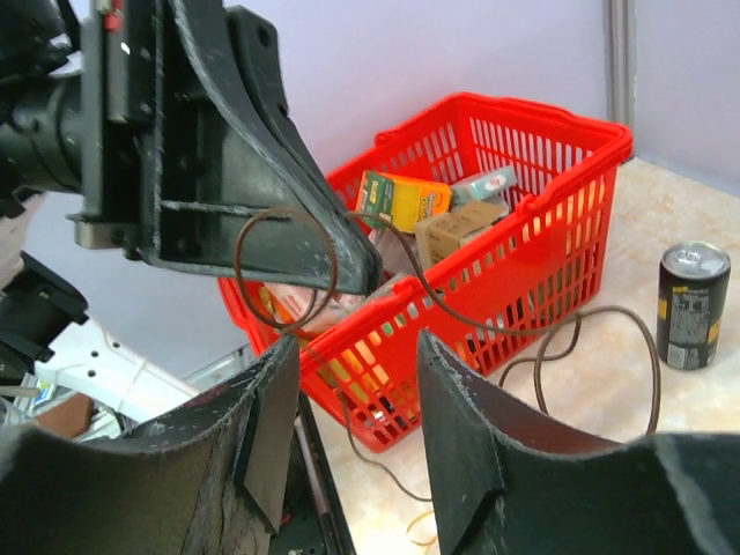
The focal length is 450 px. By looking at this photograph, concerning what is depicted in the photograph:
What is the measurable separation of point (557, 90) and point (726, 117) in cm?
24.1

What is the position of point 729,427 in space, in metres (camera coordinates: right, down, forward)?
(0.362, 0.147, 0.452)

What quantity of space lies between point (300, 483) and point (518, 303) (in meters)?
0.353

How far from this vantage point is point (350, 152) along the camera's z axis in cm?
68.9

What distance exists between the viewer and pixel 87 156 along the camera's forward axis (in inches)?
6.18

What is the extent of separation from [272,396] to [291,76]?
1.959ft

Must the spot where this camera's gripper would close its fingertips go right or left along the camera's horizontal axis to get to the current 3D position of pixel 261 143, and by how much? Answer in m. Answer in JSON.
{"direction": "left", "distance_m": 0.032}

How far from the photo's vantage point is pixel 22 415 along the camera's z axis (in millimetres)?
796

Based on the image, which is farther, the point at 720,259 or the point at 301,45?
the point at 301,45

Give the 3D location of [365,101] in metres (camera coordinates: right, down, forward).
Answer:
(-0.006, -0.262, 0.656)

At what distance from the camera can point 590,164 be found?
451mm

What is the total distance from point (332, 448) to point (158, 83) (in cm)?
53.3

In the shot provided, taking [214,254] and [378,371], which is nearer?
[214,254]

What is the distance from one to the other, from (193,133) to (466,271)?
33.7 centimetres

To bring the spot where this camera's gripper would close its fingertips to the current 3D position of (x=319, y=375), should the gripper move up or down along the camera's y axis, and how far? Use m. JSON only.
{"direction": "down", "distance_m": 0.069}

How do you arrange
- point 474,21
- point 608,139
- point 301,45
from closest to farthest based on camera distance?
point 608,139
point 301,45
point 474,21

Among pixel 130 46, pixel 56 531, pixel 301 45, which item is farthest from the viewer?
pixel 301 45

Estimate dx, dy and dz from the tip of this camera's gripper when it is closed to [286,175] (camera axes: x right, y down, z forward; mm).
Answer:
(-24, -55, 1)

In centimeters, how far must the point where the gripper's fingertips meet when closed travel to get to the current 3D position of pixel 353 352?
28.9

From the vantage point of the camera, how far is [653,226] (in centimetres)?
68.0

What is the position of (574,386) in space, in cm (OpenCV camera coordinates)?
(24.6, 12.7, 54.2)

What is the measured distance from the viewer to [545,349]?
59.1 cm

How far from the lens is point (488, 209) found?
602 millimetres

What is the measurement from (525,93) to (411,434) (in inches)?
22.24

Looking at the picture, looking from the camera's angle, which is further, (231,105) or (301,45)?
(301,45)

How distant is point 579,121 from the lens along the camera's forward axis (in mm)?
514

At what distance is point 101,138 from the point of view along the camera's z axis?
154 mm
